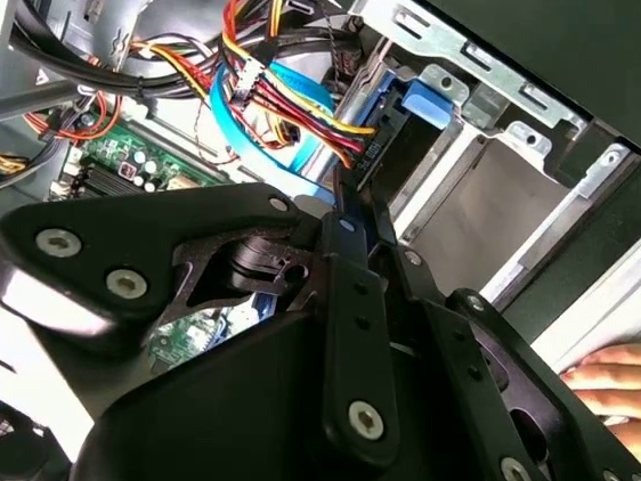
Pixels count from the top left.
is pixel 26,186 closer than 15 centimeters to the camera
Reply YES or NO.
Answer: NO
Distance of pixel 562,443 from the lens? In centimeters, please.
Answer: Looks like 9.0 centimeters.
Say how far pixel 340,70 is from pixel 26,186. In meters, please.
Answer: I get 0.257 meters.
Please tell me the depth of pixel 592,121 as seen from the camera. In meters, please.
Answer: Looks like 0.140 meters.
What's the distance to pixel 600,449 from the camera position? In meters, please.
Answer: 0.087 meters, roughly.
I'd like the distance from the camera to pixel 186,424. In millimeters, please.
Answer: Approximately 61 millimeters.
